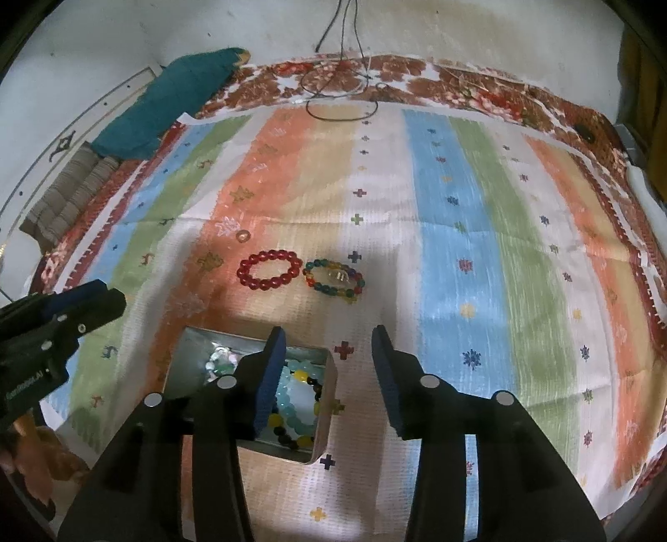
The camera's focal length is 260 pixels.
<question>How far off is the metal tin at pixel (185, 346) from whoever took this picture, in cm? No need to be exact.</question>
<answer>approximately 21 cm</answer>
<question>Please tell me the depth of pixel (451, 132) as seen from the camera. Answer in cm. No need to be exact.</question>
<answer>approximately 46 cm</answer>
<question>Tell me the distance from the viewpoint to pixel (505, 269). Answer in cm. No need to be exact.</question>
<answer>approximately 28 cm</answer>
<question>Give me the range from the camera to pixel (360, 432). Answer in cm. No need to be exact.</question>
<answer>approximately 20 cm</answer>
